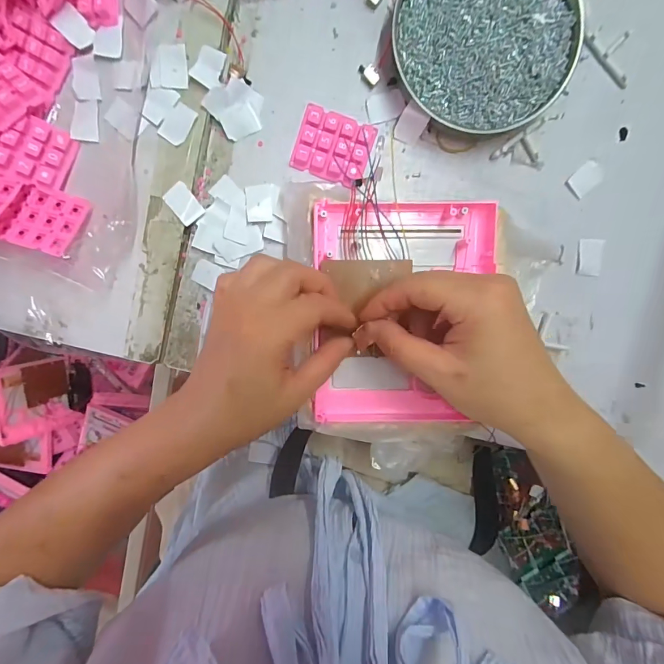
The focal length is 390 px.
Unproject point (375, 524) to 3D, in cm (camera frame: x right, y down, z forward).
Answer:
(2.9, 13.3, 26.4)

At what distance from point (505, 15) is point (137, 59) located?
0.275 metres

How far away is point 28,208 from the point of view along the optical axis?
0.285 m

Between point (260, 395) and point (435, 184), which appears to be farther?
point (435, 184)

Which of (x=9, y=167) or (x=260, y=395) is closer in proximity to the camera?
(x=260, y=395)

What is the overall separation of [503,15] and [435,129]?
0.283 ft

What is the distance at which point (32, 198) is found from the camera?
0.286 metres

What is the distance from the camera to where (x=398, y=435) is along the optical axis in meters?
0.305

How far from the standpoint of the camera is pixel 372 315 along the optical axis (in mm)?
253

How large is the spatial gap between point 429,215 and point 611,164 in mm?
165

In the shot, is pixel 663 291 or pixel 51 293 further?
pixel 663 291

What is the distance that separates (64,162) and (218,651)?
1.116 feet

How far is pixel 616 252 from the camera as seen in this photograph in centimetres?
33.5

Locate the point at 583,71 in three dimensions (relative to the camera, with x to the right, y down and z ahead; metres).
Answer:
(0.196, -0.204, 0.318)

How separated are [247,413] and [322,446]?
0.630 ft

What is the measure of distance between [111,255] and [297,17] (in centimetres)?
23.6

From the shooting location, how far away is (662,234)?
337 millimetres

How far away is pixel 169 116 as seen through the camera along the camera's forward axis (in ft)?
0.965

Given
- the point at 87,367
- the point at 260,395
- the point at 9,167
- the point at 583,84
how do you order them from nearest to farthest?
the point at 260,395 < the point at 9,167 < the point at 583,84 < the point at 87,367

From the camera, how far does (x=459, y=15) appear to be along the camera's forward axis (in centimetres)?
29.7

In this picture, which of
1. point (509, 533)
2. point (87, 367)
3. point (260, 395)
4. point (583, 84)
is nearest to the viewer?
point (260, 395)

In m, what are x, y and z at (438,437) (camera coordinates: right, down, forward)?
(0.084, 0.085, 0.310)

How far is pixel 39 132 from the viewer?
0.279 meters
